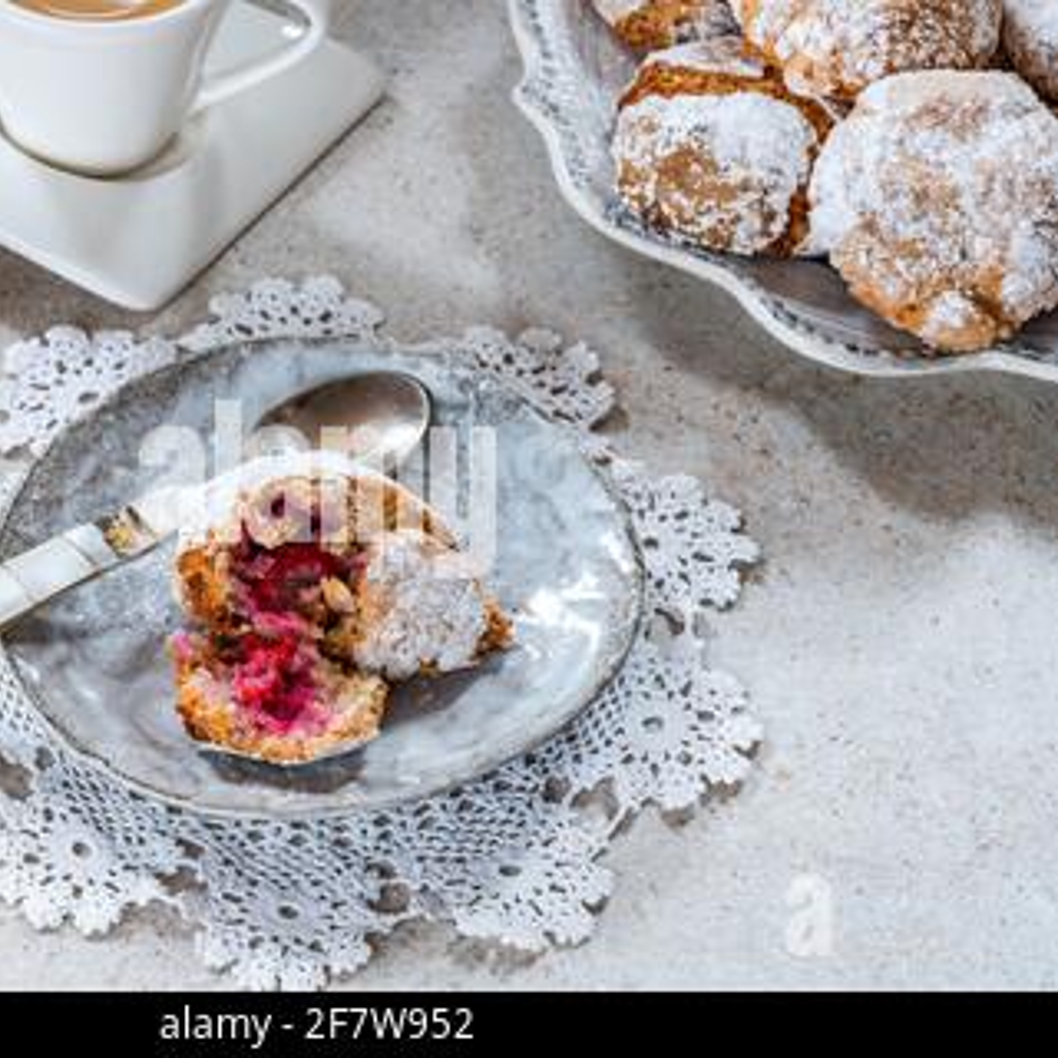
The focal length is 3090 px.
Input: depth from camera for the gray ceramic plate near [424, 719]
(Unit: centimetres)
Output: ~66 centimetres
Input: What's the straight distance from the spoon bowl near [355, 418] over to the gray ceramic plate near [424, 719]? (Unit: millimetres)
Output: ~87 millimetres
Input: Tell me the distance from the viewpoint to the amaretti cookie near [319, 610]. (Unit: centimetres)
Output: ~66 centimetres
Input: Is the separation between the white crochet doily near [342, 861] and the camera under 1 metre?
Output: yes
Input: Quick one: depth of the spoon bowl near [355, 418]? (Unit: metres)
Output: ~0.71 metres
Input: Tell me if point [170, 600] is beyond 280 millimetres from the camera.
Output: yes
